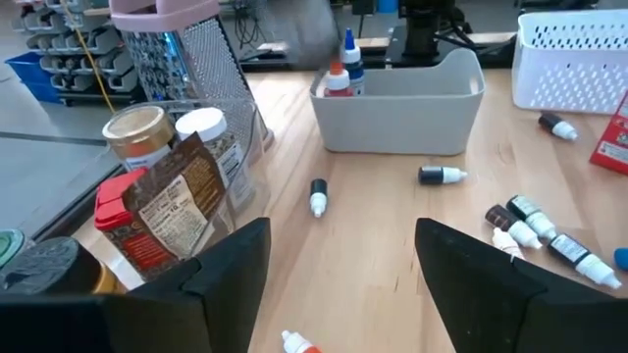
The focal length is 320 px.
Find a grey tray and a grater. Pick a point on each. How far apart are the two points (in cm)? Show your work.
Grey tray: at (402, 108), depth ~ 33.1 cm
Grater: at (186, 49), depth ~ 32.4 cm
Offset across the image ~ 23.1 cm
Depth offset = 33.1 - 32.4 = 0.7 cm
Straight-line distance = sqrt(offset across the image**2 + depth offset**2) = sqrt(23.1**2 + 0.7**2) = 23.1 cm
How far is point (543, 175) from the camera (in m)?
0.332
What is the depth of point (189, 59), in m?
0.330
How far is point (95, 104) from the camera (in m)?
2.853
